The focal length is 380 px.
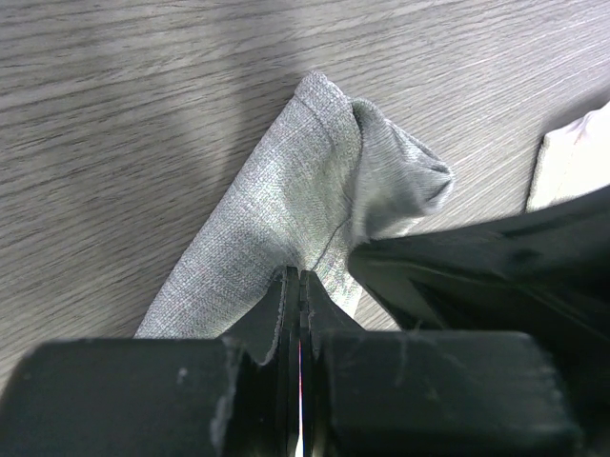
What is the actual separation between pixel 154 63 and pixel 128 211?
0.043m

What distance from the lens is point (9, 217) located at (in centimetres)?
9.4

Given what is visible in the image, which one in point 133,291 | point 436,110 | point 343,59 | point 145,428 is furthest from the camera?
point 436,110

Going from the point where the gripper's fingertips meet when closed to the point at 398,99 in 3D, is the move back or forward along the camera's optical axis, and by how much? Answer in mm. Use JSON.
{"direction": "forward", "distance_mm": 20}

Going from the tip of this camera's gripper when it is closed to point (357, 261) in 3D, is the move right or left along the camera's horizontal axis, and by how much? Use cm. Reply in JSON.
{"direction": "right", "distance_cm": 2.3}

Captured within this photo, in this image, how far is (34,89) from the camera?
0.089 meters

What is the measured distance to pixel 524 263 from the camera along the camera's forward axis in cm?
8.2

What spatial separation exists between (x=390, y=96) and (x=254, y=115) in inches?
2.75

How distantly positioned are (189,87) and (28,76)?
39 millimetres

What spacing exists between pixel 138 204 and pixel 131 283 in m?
0.027

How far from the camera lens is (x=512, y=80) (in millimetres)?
227

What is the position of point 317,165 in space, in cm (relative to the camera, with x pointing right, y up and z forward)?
(0.4, 2.3, 13.0)

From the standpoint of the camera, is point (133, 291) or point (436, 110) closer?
point (133, 291)

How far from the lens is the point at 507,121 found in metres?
0.241

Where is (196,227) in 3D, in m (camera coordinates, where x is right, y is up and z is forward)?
(-0.037, 0.001, 0.128)

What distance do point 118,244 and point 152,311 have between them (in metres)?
0.026

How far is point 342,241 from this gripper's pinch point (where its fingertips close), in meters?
0.023

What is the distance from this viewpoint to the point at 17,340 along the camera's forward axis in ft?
0.344

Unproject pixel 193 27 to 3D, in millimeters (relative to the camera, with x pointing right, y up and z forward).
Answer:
(-32, 58, 106)

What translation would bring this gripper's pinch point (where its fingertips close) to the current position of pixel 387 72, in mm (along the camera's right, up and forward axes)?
(38, 86, 11)

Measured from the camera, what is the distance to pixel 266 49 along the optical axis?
12.2 centimetres

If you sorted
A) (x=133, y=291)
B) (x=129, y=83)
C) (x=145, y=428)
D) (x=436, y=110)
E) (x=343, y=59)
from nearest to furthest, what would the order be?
1. (x=145, y=428)
2. (x=129, y=83)
3. (x=133, y=291)
4. (x=343, y=59)
5. (x=436, y=110)

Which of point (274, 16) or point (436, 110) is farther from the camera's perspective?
point (436, 110)

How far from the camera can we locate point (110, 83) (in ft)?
0.322

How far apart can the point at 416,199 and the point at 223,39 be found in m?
0.087

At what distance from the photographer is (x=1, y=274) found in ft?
0.319

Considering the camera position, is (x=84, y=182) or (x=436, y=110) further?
(x=436, y=110)
